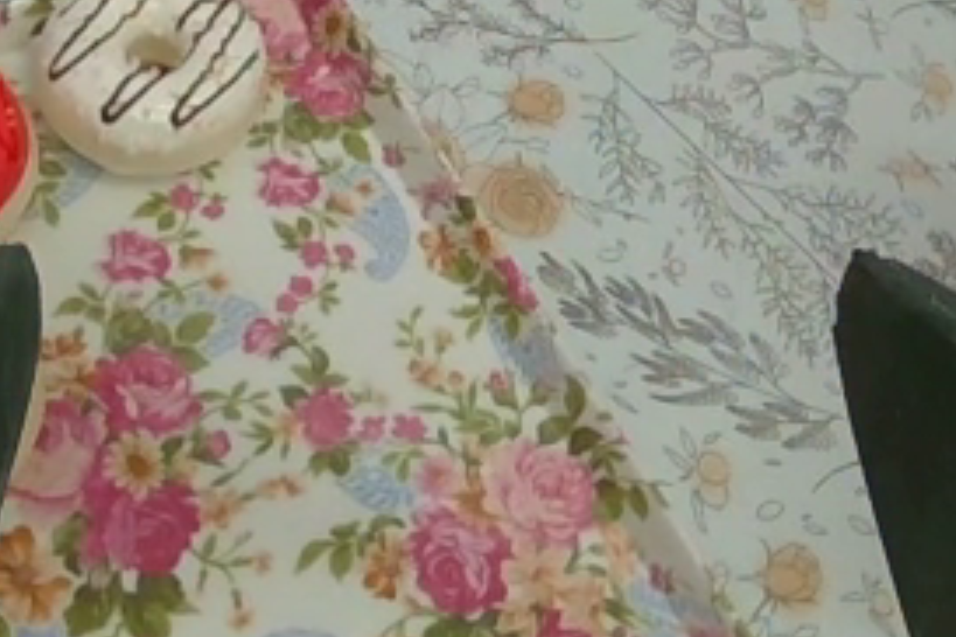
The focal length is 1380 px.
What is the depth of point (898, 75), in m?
0.53
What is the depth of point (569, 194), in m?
0.46
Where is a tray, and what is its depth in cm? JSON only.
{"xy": [344, 614], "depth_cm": 36.8}
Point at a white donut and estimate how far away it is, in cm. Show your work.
Position in the image: (148, 57)
Edges: (59, 133), (243, 11)
Span in pixels = sqrt((243 - 59)^2 + (133 - 11)^2) = 221 px
True span ≈ 6.6 cm
Distance = focal length * true span / span in pixels = 1380 * 6.6 / 221 = 41.2 cm
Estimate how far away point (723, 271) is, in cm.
46.0
